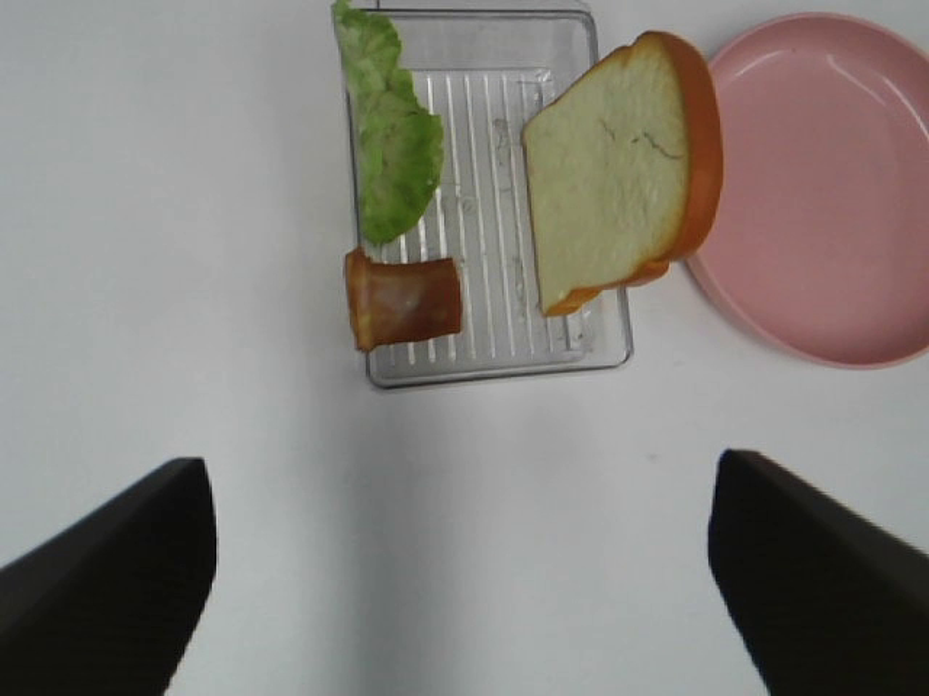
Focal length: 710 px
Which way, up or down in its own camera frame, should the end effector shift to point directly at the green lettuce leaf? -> Up.
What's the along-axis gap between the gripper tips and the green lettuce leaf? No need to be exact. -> 293mm.
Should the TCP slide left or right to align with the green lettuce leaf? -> Left.
